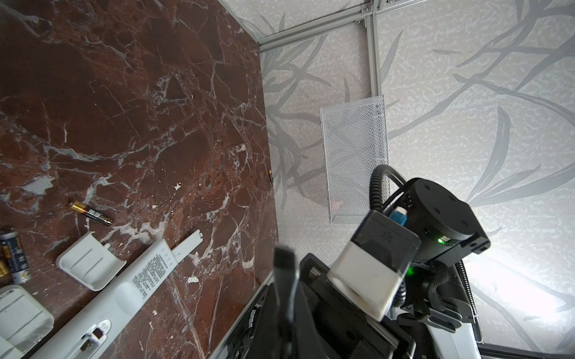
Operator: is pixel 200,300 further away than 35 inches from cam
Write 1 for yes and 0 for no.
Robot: 0
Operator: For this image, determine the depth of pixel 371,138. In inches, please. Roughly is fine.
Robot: 25
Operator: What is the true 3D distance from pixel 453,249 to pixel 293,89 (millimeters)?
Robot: 681
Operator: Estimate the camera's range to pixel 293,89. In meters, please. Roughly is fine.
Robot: 0.74
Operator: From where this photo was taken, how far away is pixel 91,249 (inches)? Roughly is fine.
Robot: 9
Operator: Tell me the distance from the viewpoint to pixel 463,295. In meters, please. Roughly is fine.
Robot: 0.22
